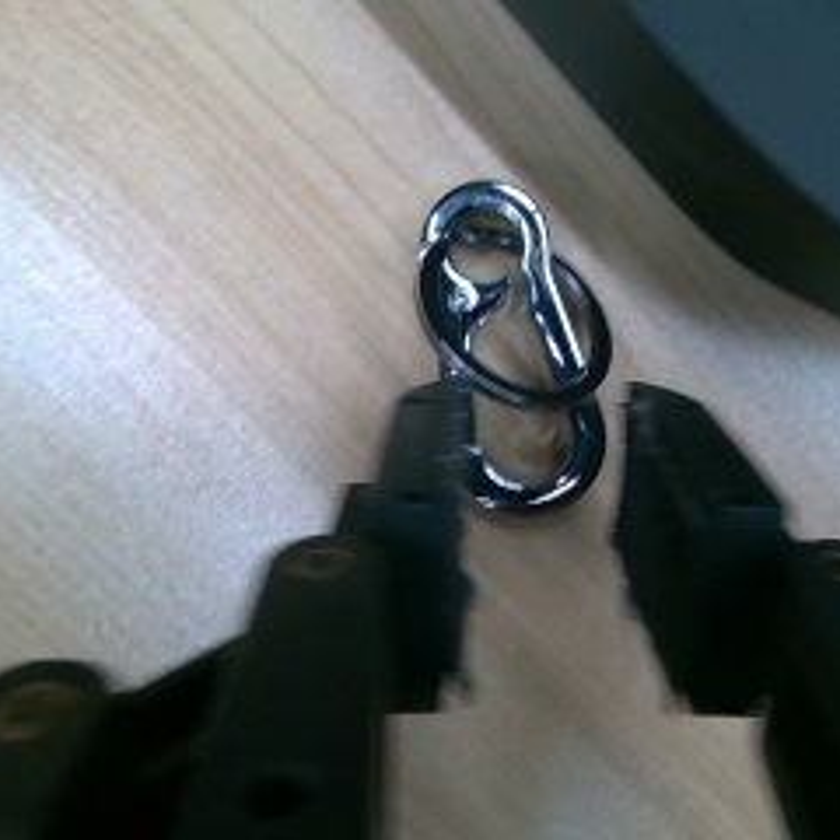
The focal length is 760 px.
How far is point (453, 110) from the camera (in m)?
0.115
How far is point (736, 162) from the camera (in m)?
0.095
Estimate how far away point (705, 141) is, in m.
0.096
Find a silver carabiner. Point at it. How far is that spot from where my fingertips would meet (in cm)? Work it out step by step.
Where the fingertips would meet: at (541, 464), depth ≈ 11.2 cm
Silver carabiner: at (460, 302), depth ≈ 11.5 cm
Forward = object depth - fingertip depth = 11.5 - 11.2 = 0.3 cm
Right of the fingertips ≈ -1.2 cm
Down from the fingertips ≈ -2.4 cm
Distance = √(forward² + right² + down²) = √(0.3² + (-1.2)² + (-2.4)²) = 2.7 cm
